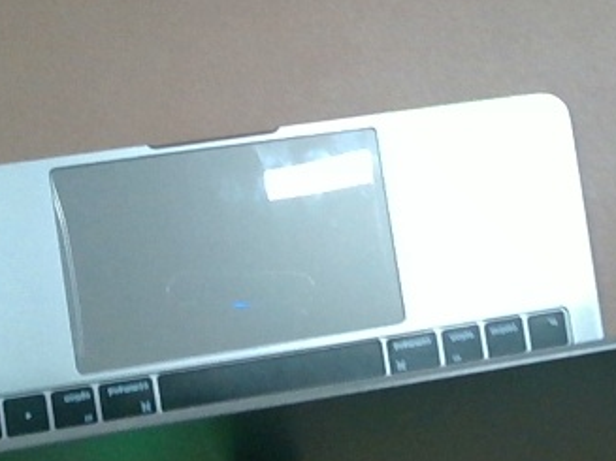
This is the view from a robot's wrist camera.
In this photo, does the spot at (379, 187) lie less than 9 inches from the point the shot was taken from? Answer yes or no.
No.
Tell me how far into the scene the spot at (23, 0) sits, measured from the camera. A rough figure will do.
Approximately 12 inches.
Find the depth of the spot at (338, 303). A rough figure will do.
Approximately 12 inches.
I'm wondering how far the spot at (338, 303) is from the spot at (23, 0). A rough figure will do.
Approximately 7 inches.
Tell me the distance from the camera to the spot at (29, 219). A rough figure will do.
Approximately 12 inches.
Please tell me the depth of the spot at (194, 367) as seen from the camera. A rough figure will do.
Approximately 12 inches.
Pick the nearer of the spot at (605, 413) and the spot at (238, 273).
The spot at (605, 413).
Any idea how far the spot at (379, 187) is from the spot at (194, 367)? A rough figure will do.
Approximately 4 inches.
